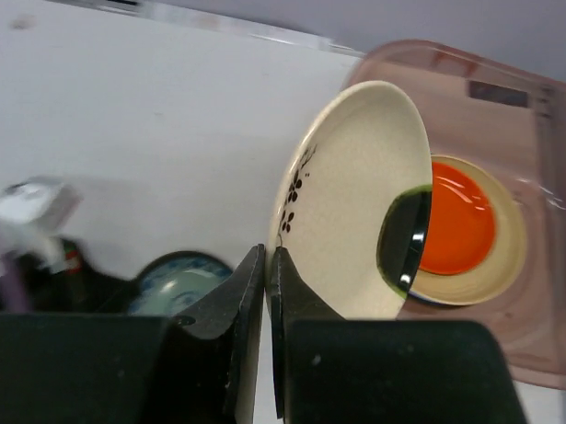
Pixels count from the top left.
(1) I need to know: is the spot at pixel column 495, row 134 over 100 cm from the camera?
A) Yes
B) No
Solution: B)
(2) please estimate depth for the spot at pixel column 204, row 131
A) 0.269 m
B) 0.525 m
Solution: B)
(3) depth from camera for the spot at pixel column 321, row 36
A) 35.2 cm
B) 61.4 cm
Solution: B)
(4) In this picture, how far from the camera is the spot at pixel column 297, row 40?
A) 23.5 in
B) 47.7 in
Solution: A)
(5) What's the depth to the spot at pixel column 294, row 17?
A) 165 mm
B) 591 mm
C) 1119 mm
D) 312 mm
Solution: B)
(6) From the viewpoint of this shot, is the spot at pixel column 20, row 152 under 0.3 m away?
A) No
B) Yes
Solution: A)
